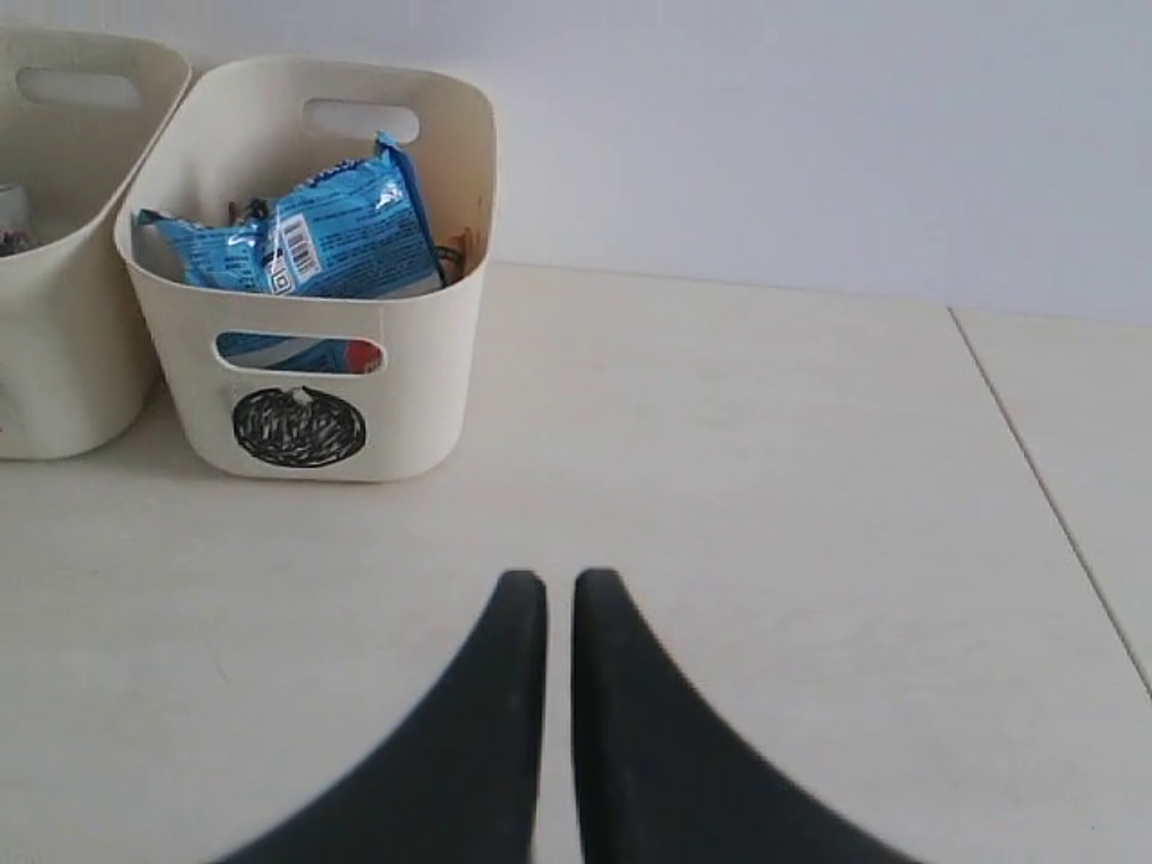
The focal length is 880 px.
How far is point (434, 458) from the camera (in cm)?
51.0
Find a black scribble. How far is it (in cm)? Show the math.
Location: (301, 427)
Endpoints: (234, 427), (364, 427)
Size in pixels = 364 - 234 = 130 px
Actual size ≈ 6.6 cm
Distance = focal length × actual size / size in pixels = 880 × 6.6 / 130 = 44.7 cm
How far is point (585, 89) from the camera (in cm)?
58.4
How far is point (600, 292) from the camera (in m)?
0.66
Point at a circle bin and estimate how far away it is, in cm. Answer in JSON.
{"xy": [85, 99], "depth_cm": 59.0}
